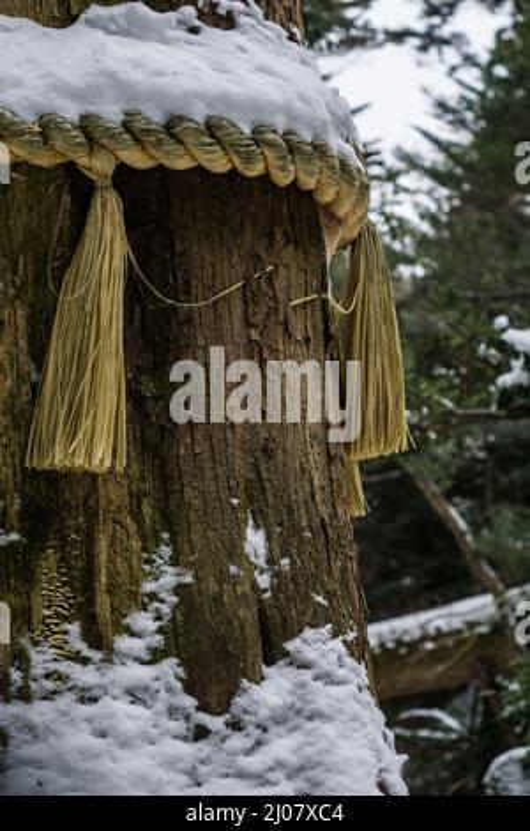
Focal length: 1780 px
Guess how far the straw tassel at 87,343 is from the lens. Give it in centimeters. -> The camera is 274.6 centimeters from the straw tassel at 87,343.
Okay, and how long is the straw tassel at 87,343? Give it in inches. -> That's around 19.3 inches.
